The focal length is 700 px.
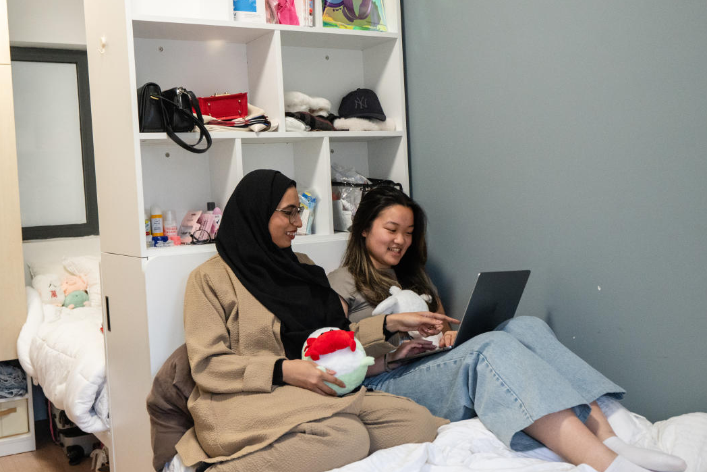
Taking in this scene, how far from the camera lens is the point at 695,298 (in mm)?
1731

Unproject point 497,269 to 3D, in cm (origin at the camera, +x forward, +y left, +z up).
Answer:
(227, -45, -11)

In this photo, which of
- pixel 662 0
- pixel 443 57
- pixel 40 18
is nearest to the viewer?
pixel 662 0

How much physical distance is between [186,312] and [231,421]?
341mm

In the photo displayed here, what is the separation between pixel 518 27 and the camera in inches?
82.2

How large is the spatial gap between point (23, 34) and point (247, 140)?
223 centimetres

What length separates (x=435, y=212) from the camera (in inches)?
97.0

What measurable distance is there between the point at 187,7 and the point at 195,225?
718mm

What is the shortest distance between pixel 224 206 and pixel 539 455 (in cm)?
113

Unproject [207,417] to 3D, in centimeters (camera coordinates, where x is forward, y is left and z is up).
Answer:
(169, 36, -44)

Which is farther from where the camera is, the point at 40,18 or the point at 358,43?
the point at 40,18

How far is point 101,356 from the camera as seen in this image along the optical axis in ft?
8.12

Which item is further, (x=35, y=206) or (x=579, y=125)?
(x=35, y=206)

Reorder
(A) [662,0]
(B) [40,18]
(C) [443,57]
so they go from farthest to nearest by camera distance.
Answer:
1. (B) [40,18]
2. (C) [443,57]
3. (A) [662,0]

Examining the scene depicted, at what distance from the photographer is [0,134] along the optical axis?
3.21 metres

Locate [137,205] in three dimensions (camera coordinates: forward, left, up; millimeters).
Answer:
(1963, 619, 87)

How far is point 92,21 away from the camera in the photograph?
221 cm

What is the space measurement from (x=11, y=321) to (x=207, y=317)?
196 centimetres

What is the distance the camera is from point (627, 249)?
1860 mm

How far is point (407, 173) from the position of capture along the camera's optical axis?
8.32ft

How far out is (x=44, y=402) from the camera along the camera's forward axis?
12.5 feet

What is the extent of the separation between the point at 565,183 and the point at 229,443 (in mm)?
1137
